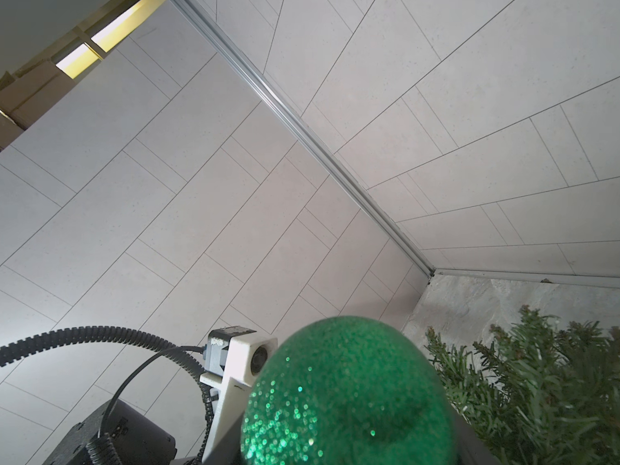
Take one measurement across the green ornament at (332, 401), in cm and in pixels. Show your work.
Actual size: about 5.2 cm
Edge pixels: (248, 401), (447, 401)
Apparent size = 447 - 248 = 199 px
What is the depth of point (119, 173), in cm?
59.7
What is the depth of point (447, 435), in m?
0.070
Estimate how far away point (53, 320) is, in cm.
55.6
